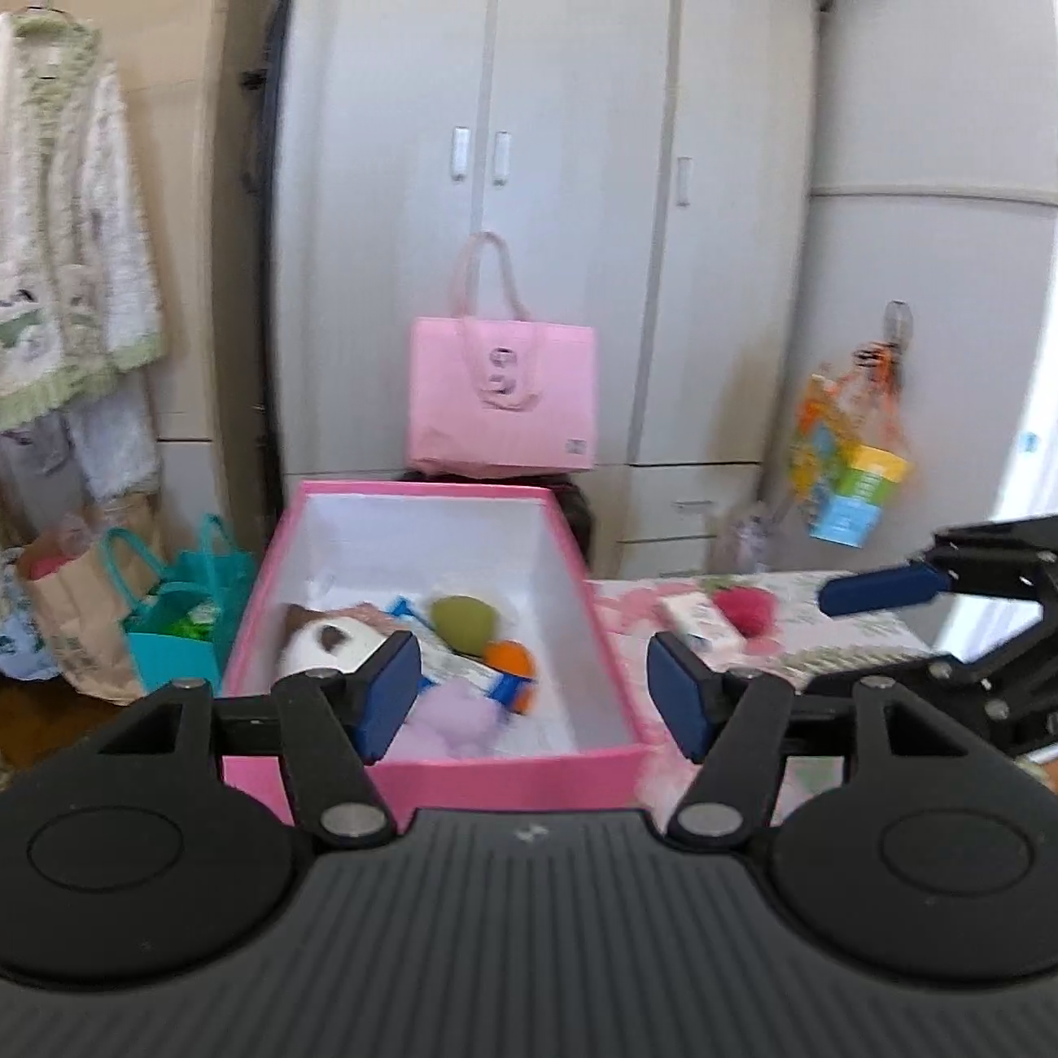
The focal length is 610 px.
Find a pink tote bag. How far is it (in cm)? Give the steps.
Location: (500, 395)
Edge pixels: (411, 353), (595, 358)
Size in pixels = sqrt((595 - 411)**2 + (358 - 353)**2) = 184 px
True size ~ 31.8 cm
Distance from the camera = focal length * true size / size in pixels = 610 * 31.8 / 184 = 105.4 cm
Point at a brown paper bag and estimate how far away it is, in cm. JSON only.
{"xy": [80, 611], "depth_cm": 84.3}
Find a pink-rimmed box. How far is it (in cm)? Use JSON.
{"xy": [351, 541], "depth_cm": 49.9}
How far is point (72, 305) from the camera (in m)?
0.732
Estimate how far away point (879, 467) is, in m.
0.871
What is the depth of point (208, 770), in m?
0.064
